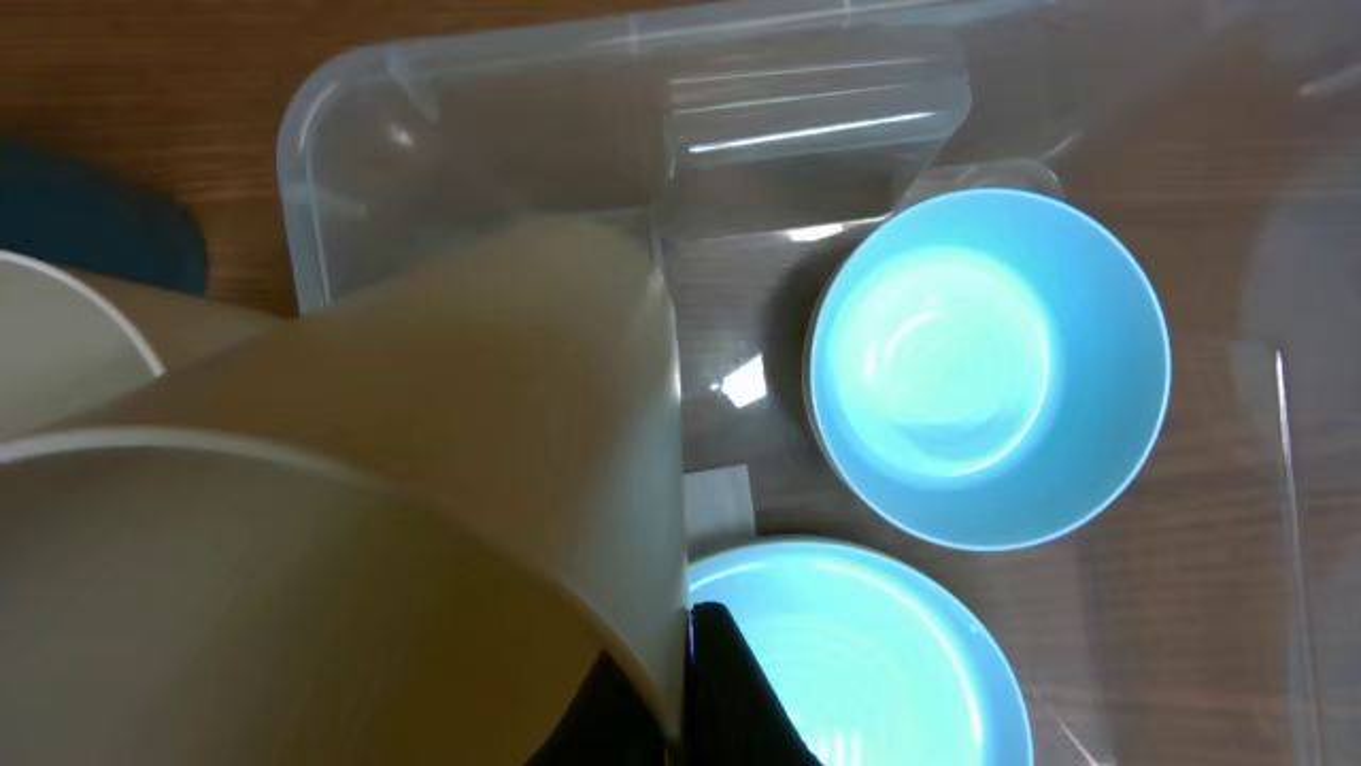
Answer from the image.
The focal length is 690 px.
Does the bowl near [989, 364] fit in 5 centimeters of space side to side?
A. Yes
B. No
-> B. No
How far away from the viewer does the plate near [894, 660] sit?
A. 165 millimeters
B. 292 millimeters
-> B. 292 millimeters
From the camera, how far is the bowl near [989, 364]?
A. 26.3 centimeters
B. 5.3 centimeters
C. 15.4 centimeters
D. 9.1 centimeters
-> A. 26.3 centimeters
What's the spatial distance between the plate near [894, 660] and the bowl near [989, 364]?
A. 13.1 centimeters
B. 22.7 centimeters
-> A. 13.1 centimeters
